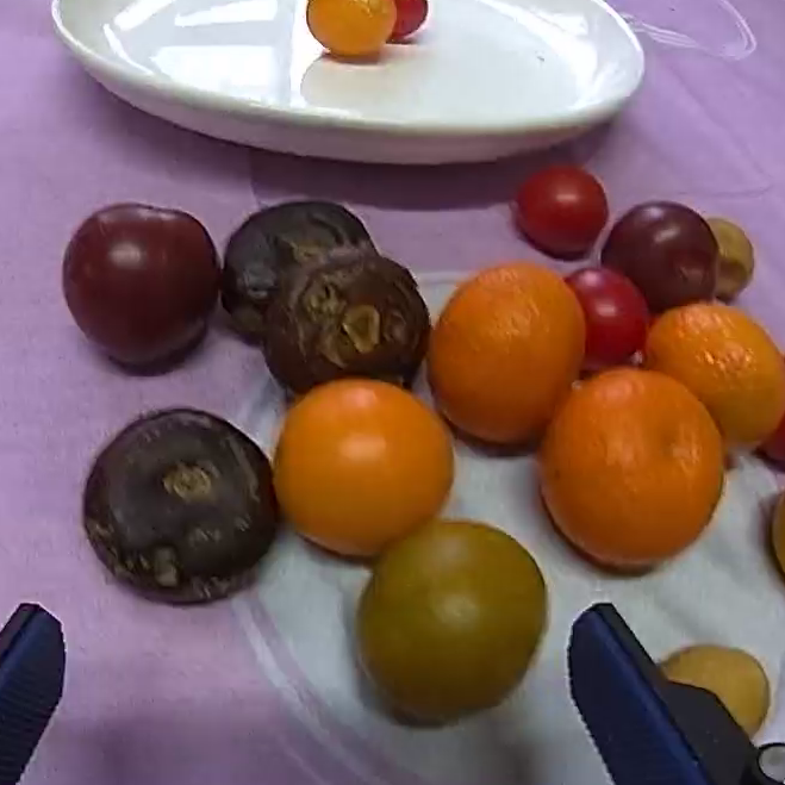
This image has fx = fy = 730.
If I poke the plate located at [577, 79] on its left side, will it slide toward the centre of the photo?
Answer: no
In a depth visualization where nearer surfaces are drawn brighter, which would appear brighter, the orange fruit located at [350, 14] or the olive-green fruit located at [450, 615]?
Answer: the olive-green fruit
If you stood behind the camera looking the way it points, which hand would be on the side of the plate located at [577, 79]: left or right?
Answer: right
